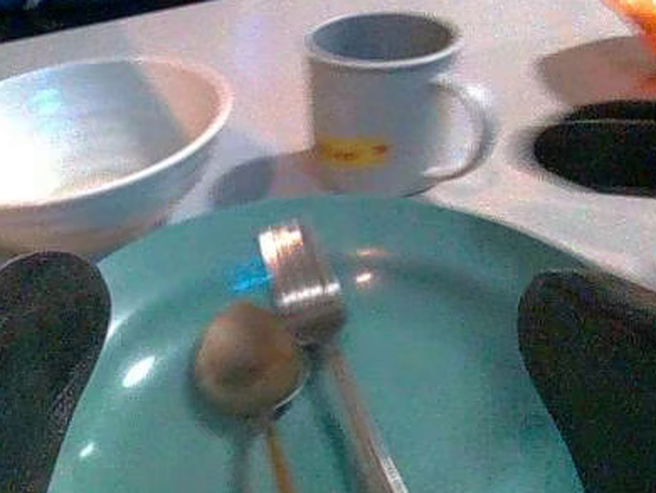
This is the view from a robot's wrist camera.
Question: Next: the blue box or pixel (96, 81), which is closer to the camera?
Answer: Not found

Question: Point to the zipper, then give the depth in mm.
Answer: No zipper in this image

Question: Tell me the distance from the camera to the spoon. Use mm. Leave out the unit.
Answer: 242

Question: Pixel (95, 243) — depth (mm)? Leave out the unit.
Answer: 284

